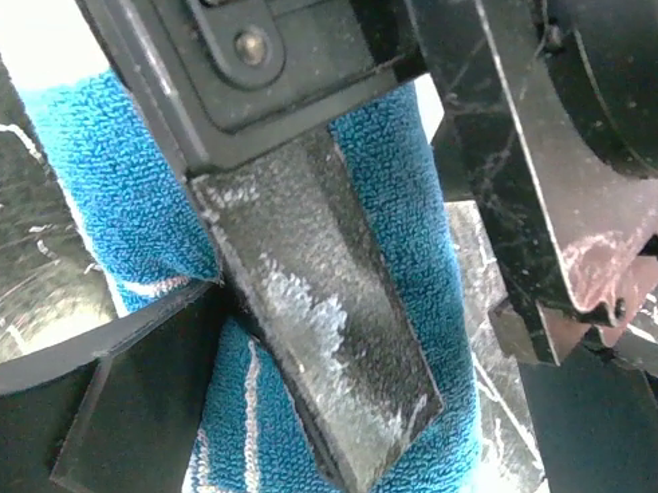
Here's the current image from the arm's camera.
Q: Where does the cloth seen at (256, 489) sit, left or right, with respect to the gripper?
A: Left.
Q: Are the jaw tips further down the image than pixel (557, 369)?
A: No.
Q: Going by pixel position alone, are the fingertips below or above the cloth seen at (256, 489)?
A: Above.
